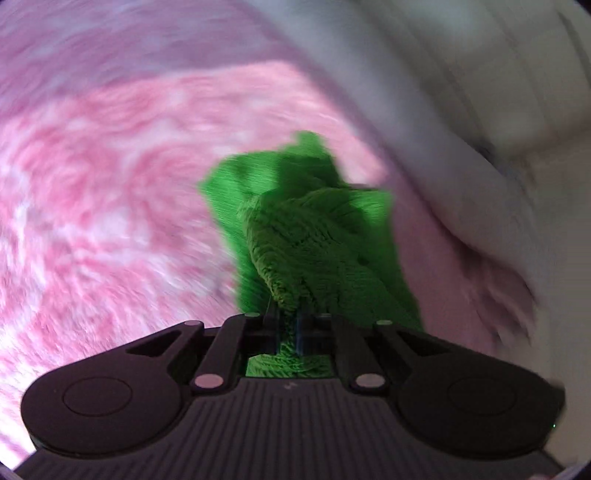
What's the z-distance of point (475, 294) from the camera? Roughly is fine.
approx. 75 cm
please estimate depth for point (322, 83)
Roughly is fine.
approx. 53 cm
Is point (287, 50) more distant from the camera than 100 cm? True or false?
false
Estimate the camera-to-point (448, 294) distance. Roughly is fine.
approx. 64 cm
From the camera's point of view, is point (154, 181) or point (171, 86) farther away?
point (171, 86)
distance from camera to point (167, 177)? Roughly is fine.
approx. 25 cm
